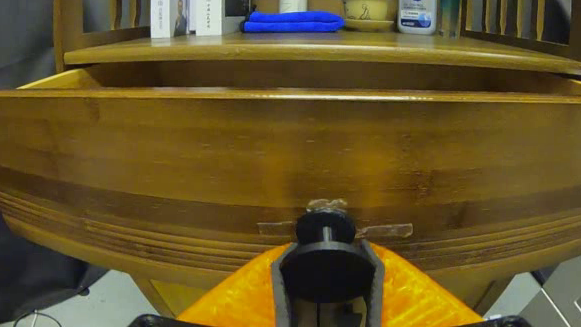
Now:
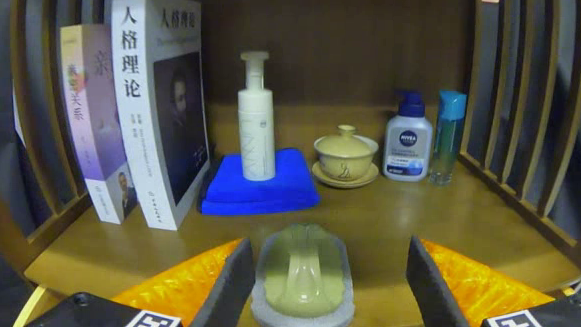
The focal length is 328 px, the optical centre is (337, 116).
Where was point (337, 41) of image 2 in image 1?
out of view
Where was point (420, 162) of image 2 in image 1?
[428, 15]
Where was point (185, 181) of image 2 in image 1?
[233, 13]
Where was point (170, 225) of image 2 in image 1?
[216, 31]
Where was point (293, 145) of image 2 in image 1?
[320, 8]
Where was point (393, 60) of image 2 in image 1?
out of view
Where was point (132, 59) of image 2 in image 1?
out of view
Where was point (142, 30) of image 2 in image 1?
out of view
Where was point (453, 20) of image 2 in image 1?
out of view
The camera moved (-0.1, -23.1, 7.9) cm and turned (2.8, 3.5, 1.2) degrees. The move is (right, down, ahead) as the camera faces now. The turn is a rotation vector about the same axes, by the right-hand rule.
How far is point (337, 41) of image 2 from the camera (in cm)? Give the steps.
Same point in image 1: out of view, so can't triangulate
Depth ≈ 46.9 cm
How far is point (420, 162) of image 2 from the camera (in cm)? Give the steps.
Same point in image 1: (428, 15)
Lens distortion: too large to triangulate
Depth ≈ 42.6 cm
